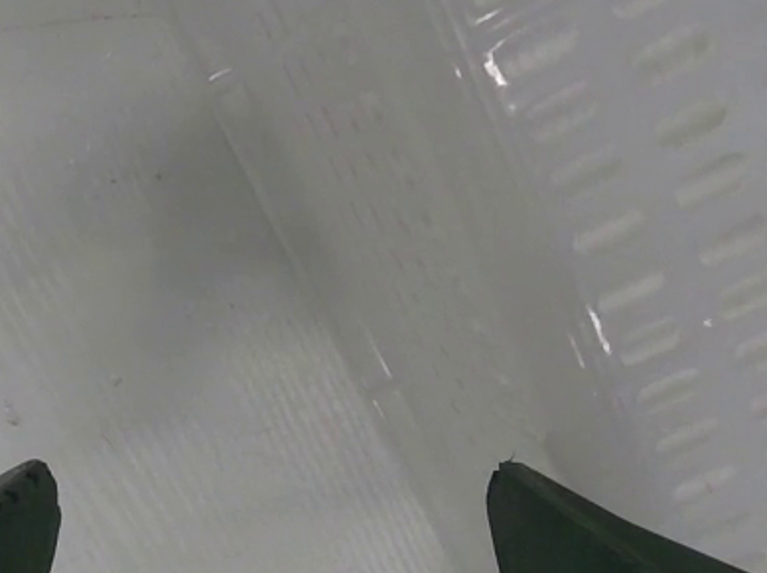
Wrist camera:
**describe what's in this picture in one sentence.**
a close-up of pale, whitish-grey plastic-looking surfaces, with rows of oval slots on the right, fine ridges on the left, and two dark green gripper tips at the bottom edge.

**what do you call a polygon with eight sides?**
an octagon

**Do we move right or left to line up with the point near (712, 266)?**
right

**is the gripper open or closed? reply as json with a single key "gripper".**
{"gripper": "open"}

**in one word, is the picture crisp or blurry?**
blurry

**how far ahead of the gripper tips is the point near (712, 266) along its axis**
approximately 7.9 centimeters

